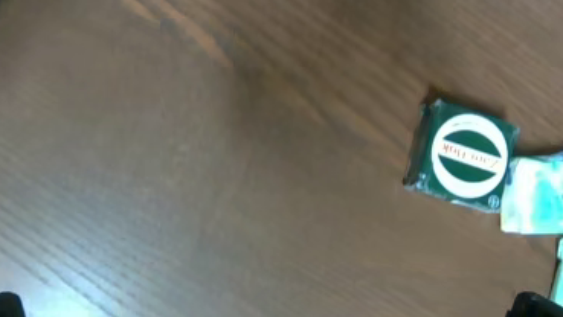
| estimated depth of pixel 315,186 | 342 mm |
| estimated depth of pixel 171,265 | 320 mm |
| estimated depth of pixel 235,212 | 330 mm |
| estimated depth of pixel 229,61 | 336 mm |
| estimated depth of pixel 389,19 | 360 mm |
